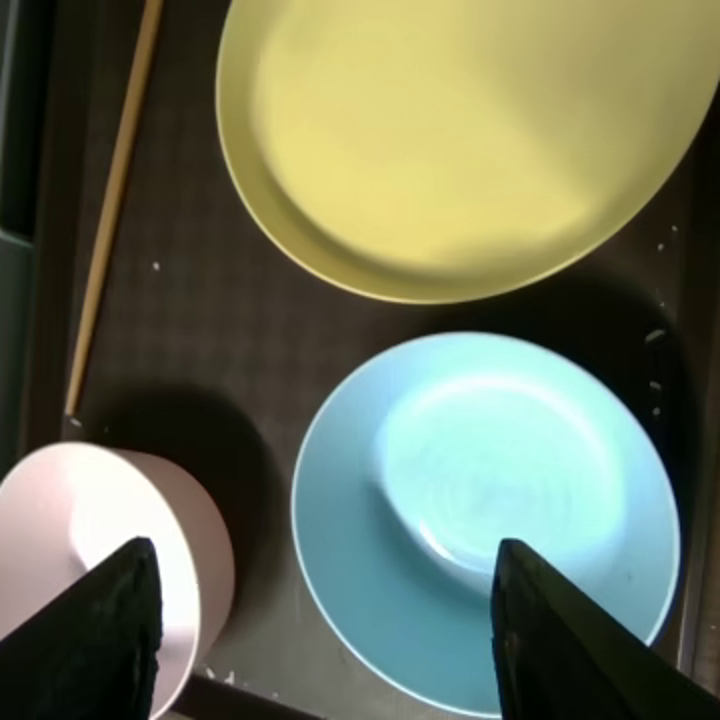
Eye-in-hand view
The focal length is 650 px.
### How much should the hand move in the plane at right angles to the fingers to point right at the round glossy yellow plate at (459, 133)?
53 millimetres right and 46 millimetres up, then it's aligned.

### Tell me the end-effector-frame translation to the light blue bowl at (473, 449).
Using the gripper's own axes, the move from the fingertips to the light blue bowl at (473, 449) is 57 millimetres right, 61 millimetres down and 136 millimetres forward.

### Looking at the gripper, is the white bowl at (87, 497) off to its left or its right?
Should be left.

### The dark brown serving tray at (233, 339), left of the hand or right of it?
Going by the photo, left.

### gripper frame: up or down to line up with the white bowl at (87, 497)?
For pointing at the white bowl at (87, 497), the required vertical shift in the gripper's frame is down.

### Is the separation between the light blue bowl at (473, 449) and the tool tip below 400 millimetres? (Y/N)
Y

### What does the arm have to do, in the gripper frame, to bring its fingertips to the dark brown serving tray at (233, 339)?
The hand-frame displacement from the fingertips to the dark brown serving tray at (233, 339) is 39 millimetres left, 42 millimetres down and 194 millimetres forward.

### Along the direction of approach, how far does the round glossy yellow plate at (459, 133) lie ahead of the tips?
190 millimetres ahead.

